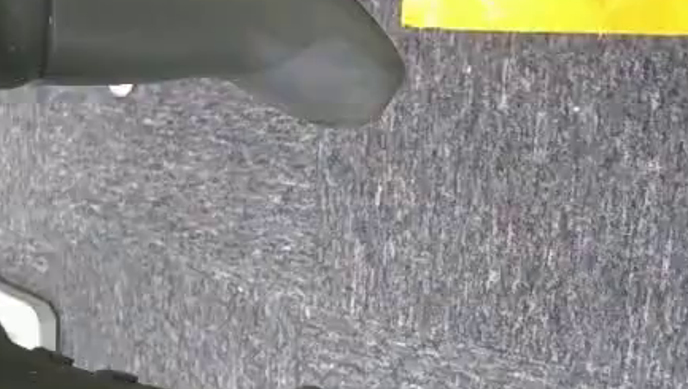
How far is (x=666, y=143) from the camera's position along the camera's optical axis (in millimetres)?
558

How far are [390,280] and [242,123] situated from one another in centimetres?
26.0

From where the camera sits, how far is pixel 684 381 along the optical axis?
1.839 feet

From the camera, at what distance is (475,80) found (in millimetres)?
650

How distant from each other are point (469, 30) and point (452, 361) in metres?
0.324

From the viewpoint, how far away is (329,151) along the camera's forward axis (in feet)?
2.464

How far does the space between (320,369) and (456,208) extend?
0.255 metres

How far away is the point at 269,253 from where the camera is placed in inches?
31.80

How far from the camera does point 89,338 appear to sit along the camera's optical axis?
1007 mm

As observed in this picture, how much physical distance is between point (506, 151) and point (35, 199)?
72.9 cm

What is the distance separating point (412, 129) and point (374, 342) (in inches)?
9.10

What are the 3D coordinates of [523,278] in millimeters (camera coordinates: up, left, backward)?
(-80, -170, -635)

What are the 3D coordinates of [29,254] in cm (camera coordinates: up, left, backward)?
(-9.3, 46.9, -107.0)

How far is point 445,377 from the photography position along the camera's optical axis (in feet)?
2.256

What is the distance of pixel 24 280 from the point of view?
108.3 cm

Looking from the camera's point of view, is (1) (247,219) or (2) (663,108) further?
(1) (247,219)

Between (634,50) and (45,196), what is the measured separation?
32.64 inches

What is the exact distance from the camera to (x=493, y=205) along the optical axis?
0.648m

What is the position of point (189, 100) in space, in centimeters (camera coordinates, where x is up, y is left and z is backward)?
(11.1, 18.3, -86.2)

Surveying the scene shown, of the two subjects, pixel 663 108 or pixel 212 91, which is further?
pixel 212 91
